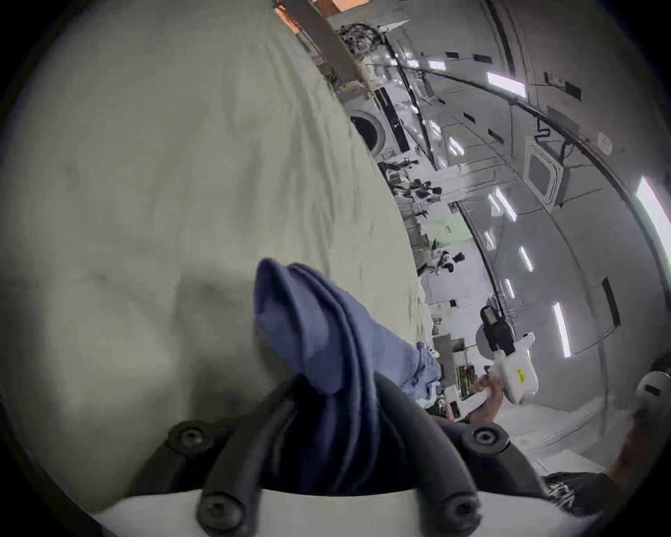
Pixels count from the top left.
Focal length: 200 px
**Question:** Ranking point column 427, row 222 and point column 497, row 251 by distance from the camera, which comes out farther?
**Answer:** point column 497, row 251

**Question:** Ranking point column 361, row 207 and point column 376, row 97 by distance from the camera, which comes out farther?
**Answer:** point column 376, row 97

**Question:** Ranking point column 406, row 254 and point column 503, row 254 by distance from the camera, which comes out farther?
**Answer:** point column 503, row 254

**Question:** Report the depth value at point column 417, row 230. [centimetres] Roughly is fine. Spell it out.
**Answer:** four hundred ninety-three centimetres

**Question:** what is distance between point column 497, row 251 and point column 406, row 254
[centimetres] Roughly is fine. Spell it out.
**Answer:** eight hundred fifty-one centimetres

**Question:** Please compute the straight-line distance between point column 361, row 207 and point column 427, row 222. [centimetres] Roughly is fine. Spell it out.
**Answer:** five hundred ninety-one centimetres

